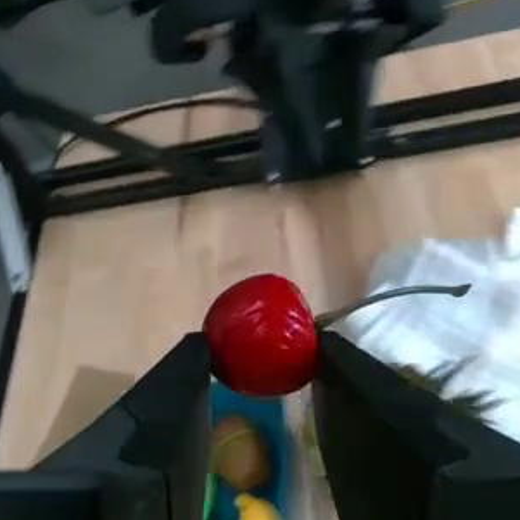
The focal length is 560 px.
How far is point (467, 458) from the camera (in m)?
0.060
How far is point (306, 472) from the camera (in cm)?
47.9
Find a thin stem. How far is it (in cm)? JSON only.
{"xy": [455, 291], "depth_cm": 50.6}
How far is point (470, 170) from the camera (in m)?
0.612
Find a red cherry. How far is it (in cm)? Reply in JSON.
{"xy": [260, 320], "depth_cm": 10.0}
